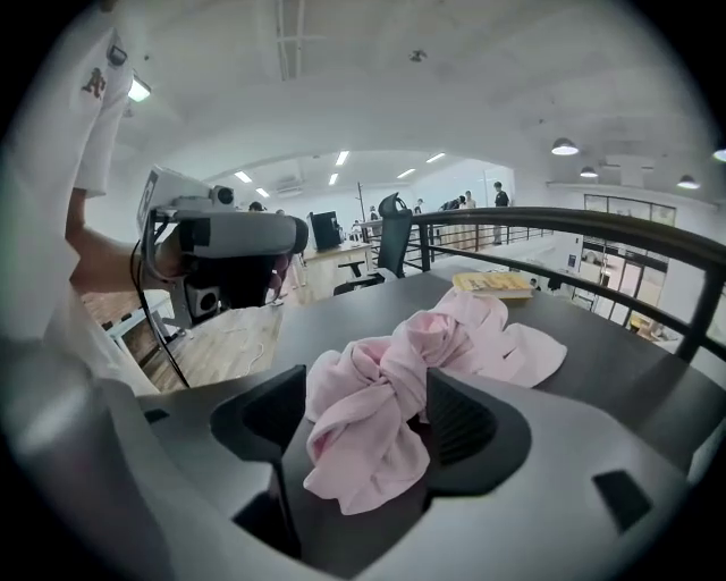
what depth is the point at column 359, row 278 at
around 1042 mm

need distance the point at column 370, row 227 to the point at column 494, row 161
around 3623 mm

Tell me how far it is between the point at column 381, row 419 and the point at column 419, row 360.
around 75 mm

Need depth of the point at column 419, row 360 from the camera.
around 177 mm

how far away is the point at column 494, row 161 from the camera in this shot
around 2858 mm

how far the point at column 245, row 333 from the point at column 327, row 440
around 2455 mm

Need depth of the point at column 245, row 333 from the camera.
around 1975 mm

From this vantage point, how far off is the point at column 327, row 440?
around 138 mm

